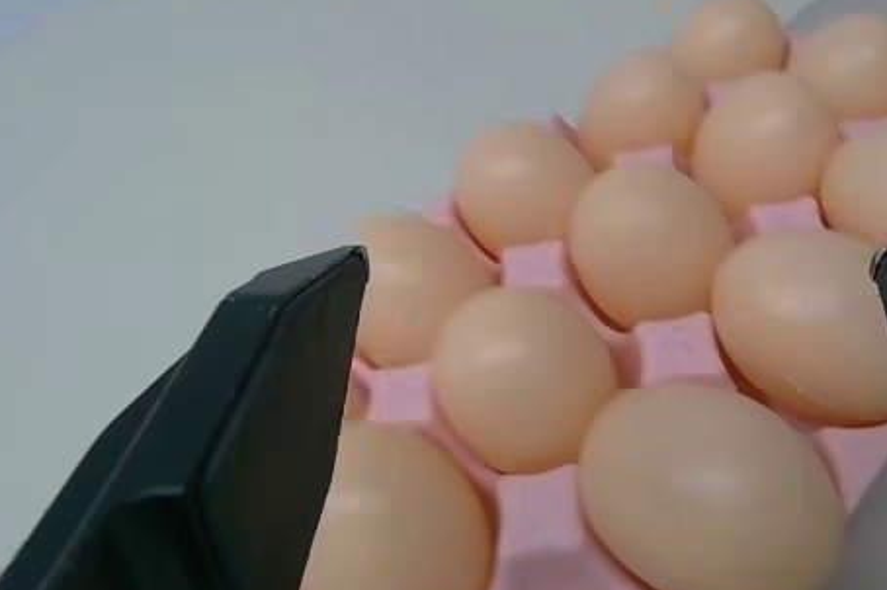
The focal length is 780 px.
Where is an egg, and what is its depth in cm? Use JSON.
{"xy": [706, 495], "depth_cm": 13.4}
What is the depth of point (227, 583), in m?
0.064
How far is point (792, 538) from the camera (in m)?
0.132
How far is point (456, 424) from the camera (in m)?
0.165
